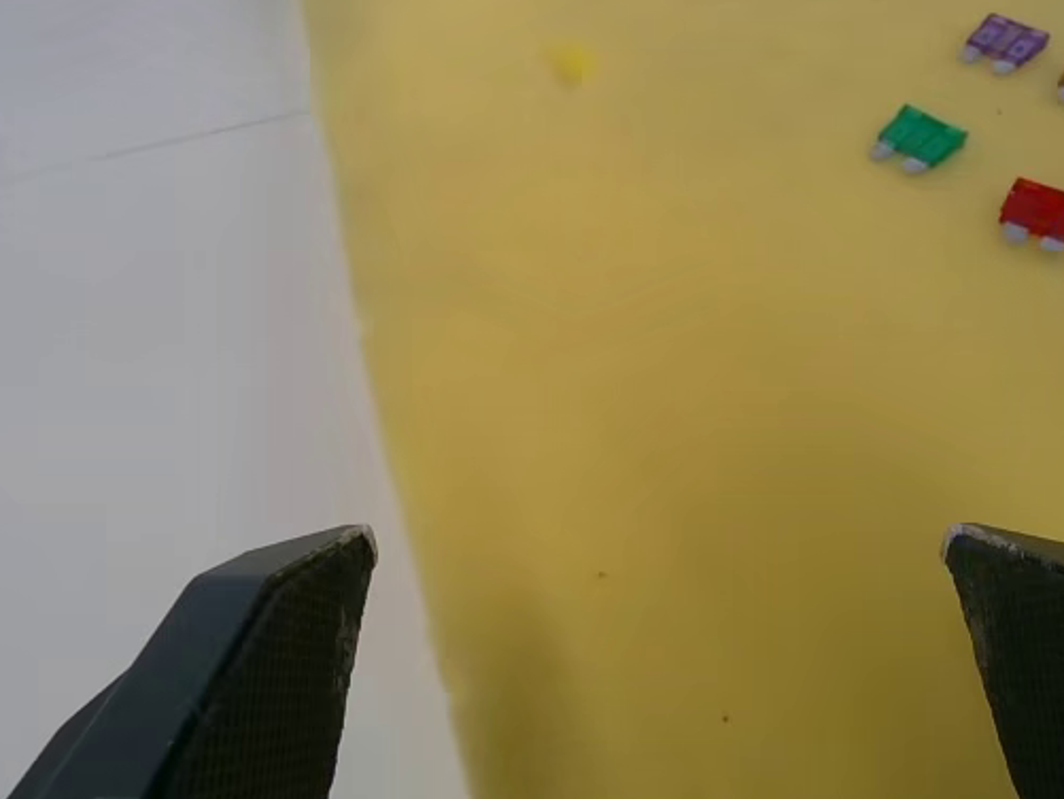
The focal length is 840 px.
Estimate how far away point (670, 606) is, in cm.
13.9
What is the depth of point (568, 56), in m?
0.257
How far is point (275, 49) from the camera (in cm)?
29.6
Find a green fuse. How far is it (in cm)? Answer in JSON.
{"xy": [914, 132], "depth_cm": 21.1}
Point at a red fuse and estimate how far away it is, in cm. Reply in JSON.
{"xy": [1041, 211], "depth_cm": 19.0}
